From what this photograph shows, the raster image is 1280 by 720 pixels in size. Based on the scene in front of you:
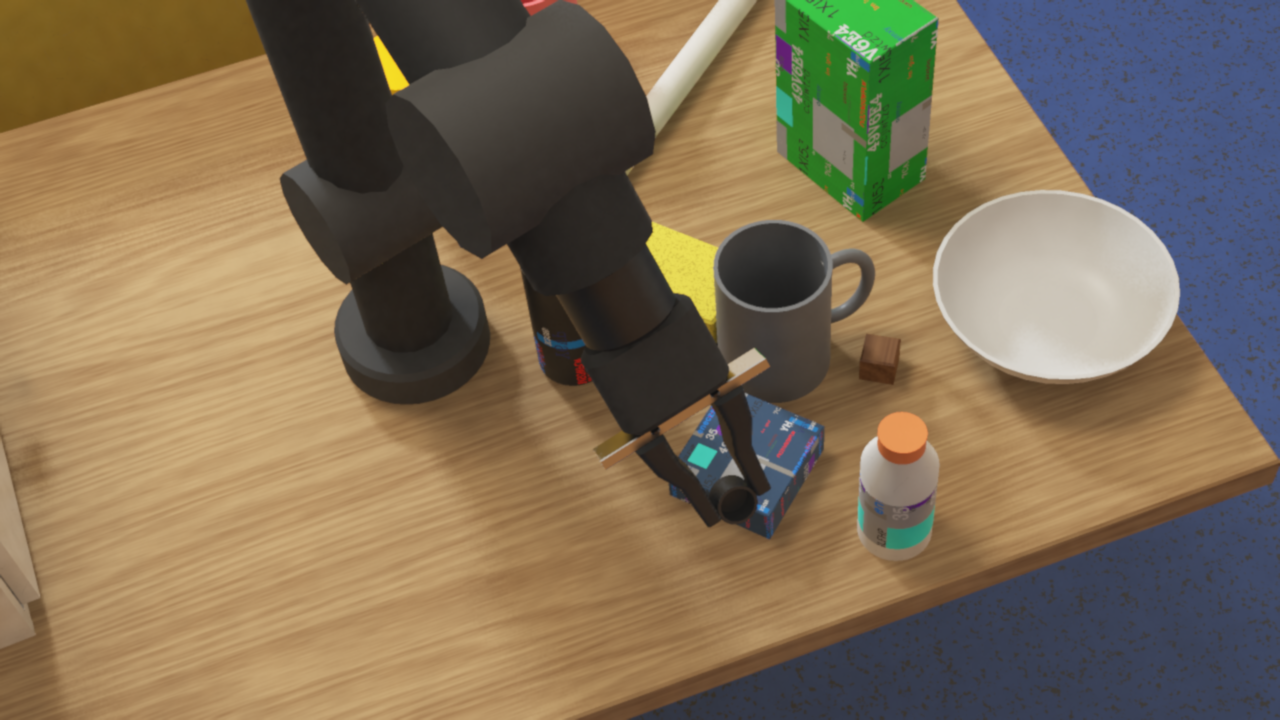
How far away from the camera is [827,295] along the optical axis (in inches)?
46.47

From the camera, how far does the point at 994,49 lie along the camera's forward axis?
101.95 inches

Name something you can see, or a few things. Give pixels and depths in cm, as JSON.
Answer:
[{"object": "box", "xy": [855, 96], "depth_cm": 124.0}, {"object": "bottle", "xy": [897, 489], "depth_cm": 109.7}]

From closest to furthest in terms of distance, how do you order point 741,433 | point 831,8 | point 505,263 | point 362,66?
point 741,433
point 362,66
point 831,8
point 505,263

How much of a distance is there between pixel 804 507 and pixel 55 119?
2.341ft

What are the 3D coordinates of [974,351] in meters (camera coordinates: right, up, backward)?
(0.226, 0.006, -1.204)

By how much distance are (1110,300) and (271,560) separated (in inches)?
24.14

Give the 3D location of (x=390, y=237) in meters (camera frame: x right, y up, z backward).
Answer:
(-0.159, 0.078, -1.135)

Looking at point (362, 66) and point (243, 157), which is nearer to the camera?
point (362, 66)

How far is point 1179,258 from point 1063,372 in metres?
1.193

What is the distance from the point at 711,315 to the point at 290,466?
31.2cm

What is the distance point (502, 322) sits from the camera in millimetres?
1303

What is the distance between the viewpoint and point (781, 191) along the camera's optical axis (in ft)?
4.456

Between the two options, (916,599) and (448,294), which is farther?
(448,294)

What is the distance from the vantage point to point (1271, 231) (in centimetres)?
235.4

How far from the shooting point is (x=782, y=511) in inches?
46.43

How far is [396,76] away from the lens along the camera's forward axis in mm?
1305

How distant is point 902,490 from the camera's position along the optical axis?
109.6 centimetres
